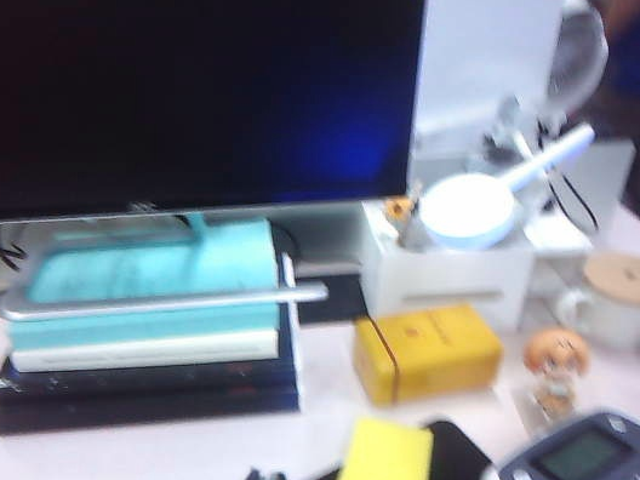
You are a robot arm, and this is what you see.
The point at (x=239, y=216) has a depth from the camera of 71.4 centimetres.
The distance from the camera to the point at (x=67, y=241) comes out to 64.8 centimetres.
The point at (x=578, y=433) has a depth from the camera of 47.6 centimetres.
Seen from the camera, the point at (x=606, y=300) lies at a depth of 60.7 centimetres.
